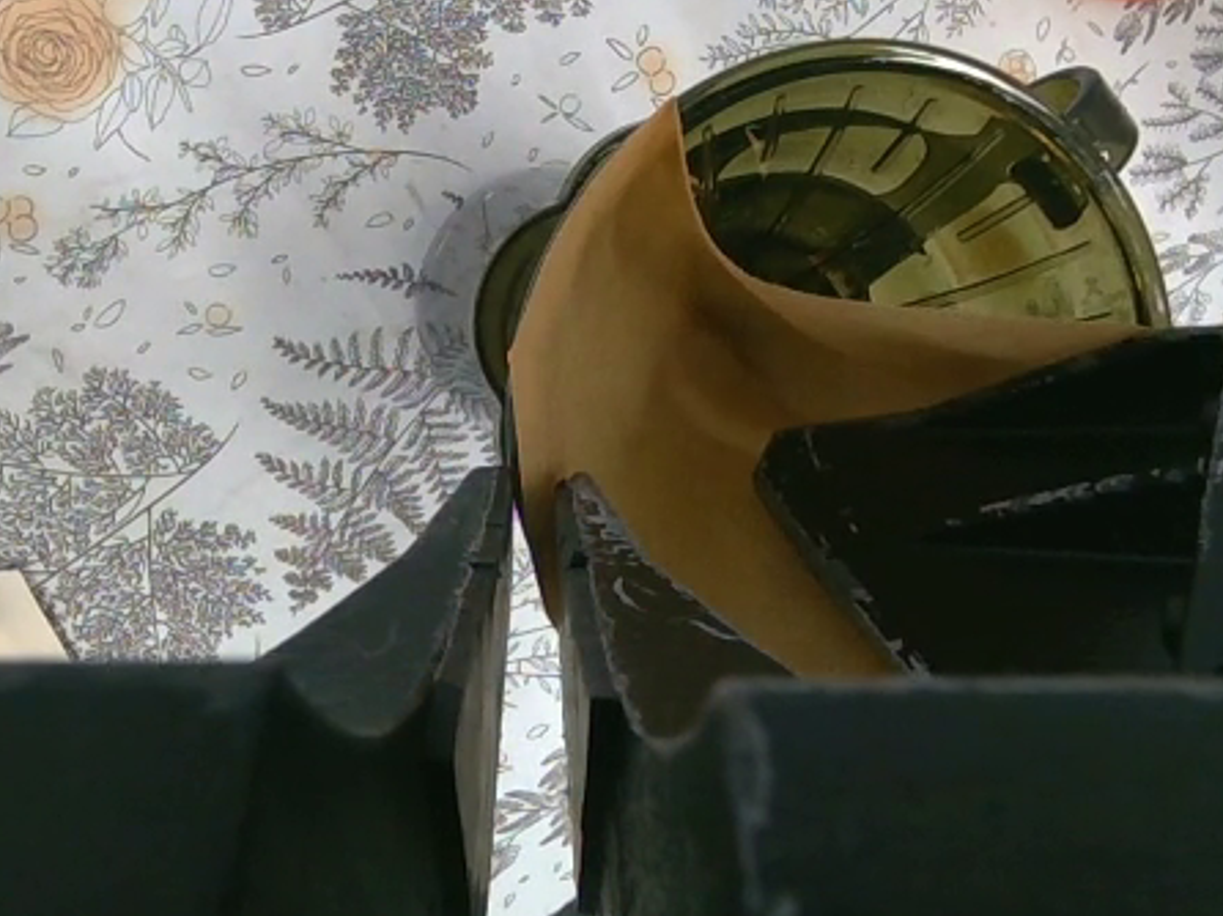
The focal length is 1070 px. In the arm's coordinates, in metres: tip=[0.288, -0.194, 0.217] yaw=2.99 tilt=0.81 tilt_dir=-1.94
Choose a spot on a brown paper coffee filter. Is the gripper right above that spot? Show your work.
Brown paper coffee filter: pixel (659, 363)
Where the gripper would land: (530, 491)
Error right in the image ≈ 0.027 m
Error up in the image ≈ 0.015 m
Image right, in the arm's axes = (cos(yaw), sin(yaw)) = (cos(2.99), sin(2.99)) = (-0.989, 0.151)
Image up, in the arm's axes = (-sin(yaw), cos(yaw)) = (-0.151, -0.989)
Move = error right × image right + error up × image up = 0.027 × (-0.989, 0.151) + 0.015 × (-0.151, -0.989) = (-0.029, -0.011) m
Goal = tip + move = (0.288, -0.194) + (-0.029, -0.011) = (0.259, -0.205) m
Length of the move = √((-0.029)² + (-0.011)²) = 0.031 m
Lined up (within 0.02 m)? 0.031 ≥ 0.02, so no
